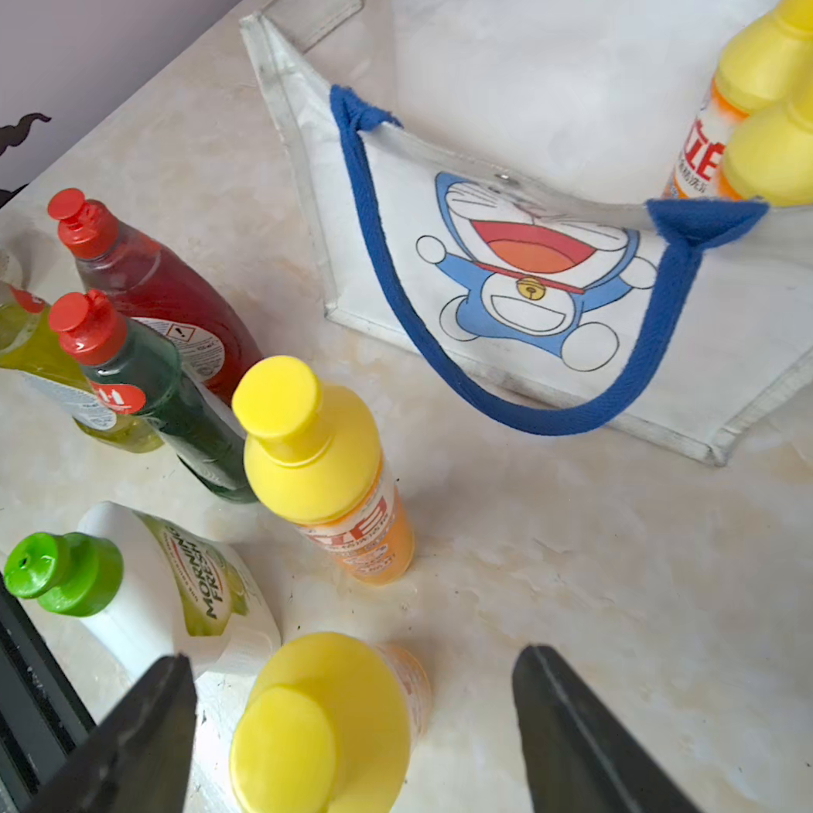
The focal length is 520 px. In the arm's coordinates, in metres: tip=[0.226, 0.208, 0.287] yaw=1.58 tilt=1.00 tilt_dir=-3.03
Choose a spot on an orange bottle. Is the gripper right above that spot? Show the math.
Orange bottle: at (356, 693)
Spot straight below the gripper: (399, 695)
Offset right in the picture ≈ -0.011 m
Offset up in the picture ≈ 0.000 m
Picture right, in the arm's axes = (cos(yaw), sin(yaw)) = (cos(1.58), sin(1.58)) = (-0.009, 1.000)
Picture up, in the arm's axes = (-sin(yaw), cos(yaw)) = (-1.000, -0.009)
Move = offset right · picture right + offset up · picture up = -0.011 · (-0.009, 1.000) + 0.000 · (-1.000, -0.009) = (0.000, -0.011) m
Target = tip + move = (0.226, 0.208) + (0.000, -0.011) = (0.226, 0.197) m
Distance to move = √(0.000² + (-0.011)²) = 0.011 m
Lined up (within 0.02 m)? 0.011 < 0.02, so yes
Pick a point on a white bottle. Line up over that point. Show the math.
White bottle: at (186, 582)
Spot straight below the gripper: (399, 695)
Offset right in the picture ≈ -0.115 m
Offset up in the picture ≈ 0.048 m
Picture right, in the arm's axes = (cos(yaw), sin(yaw)) = (cos(1.58), sin(1.58)) = (-0.009, 1.000)
Picture up, in the arm's axes = (-sin(yaw), cos(yaw)) = (-1.000, -0.009)
Move = offset right · picture right + offset up · picture up = -0.115 · (-0.009, 1.000) + 0.048 · (-1.000, -0.009) = (-0.047, -0.115) m
Target = tip + move = (0.226, 0.208) + (-0.047, -0.115) = (0.179, 0.093) m
Distance to move = √((-0.047)² + (-0.115)²) = 0.124 m
Lined up already (within 0.02 m)? 0.124 ≥ 0.02, so no
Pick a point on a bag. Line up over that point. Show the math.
Bag: at (740, 357)
Spot straight below the gripper: (399, 695)
Offset right in the picture ≈ 0.185 m
Offset up in the picture ≈ 0.153 m
Picture right, in the arm's axes = (cos(yaw), sin(yaw)) = (cos(1.58), sin(1.58)) = (-0.009, 1.000)
Picture up, in the arm's axes = (-sin(yaw), cos(yaw)) = (-1.000, -0.009)
Move = offset right · picture right + offset up · picture up = 0.185 · (-0.009, 1.000) + 0.153 · (-1.000, -0.009) = (-0.155, 0.184) m
Target = tip + move = (0.226, 0.208) + (-0.155, 0.184) = (0.071, 0.392) m
Distance to move = √((-0.155)² + 0.184²) = 0.241 m
Lined up already (within 0.02 m)? 0.241 ≥ 0.02, so no
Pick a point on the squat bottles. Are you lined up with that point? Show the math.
Squat bottles: at (145, 392)
Spot straight below the gripper: (399, 695)
Offset right in the picture ≈ -0.133 m
Offset up in the picture ≈ 0.131 m
Picture right, in the arm's axes = (cos(yaw), sin(yaw)) = (cos(1.58), sin(1.58)) = (-0.009, 1.000)
Picture up, in the arm's axes = (-sin(yaw), cos(yaw)) = (-1.000, -0.009)
Move = offset right · picture right + offset up · picture up = -0.133 · (-0.009, 1.000) + 0.131 · (-1.000, -0.009) = (-0.130, -0.134) m
Target = tip + move = (0.226, 0.208) + (-0.130, -0.134) = (0.096, 0.074) m
Distance to move = √((-0.130)² + (-0.134)²) = 0.187 m
Lined up (within 0.02 m)? 0.187 ≥ 0.02, so no
